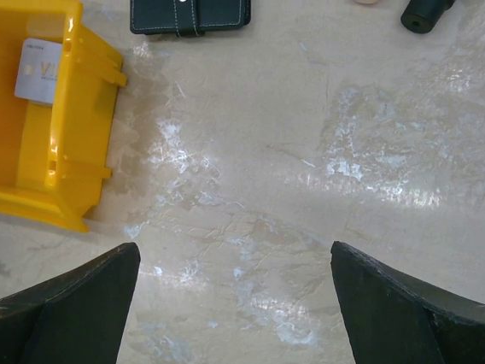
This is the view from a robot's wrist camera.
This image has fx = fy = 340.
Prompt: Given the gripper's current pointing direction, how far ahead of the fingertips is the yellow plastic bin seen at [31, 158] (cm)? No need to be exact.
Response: Roughly 18 cm ahead of the tips.

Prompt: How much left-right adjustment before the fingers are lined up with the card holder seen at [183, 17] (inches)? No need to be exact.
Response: Something like 2 in to the left.

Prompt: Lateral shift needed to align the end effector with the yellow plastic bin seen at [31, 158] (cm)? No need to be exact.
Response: Approximately 21 cm to the left.

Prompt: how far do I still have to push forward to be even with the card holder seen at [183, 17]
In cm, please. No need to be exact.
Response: The card holder seen at [183, 17]: 23 cm.

